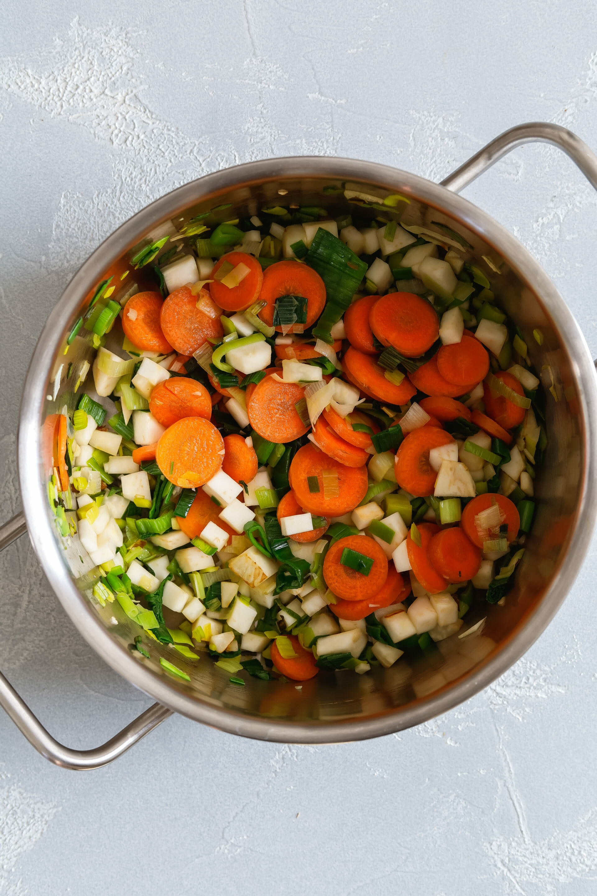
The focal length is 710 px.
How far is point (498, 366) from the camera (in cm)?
27.6
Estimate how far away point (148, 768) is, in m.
0.30
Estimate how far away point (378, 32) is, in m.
0.30
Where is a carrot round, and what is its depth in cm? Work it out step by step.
Location: (317, 469)
Edge pixels: (290, 464), (360, 502)
Size in pixels = sqrt((360 - 290)^2 + (502 - 464)^2) = 80 px
Real size ≈ 3.2 cm
Distance from the camera = focal length * real size / size in pixels = 710 * 3.2 / 80 = 28.4 cm
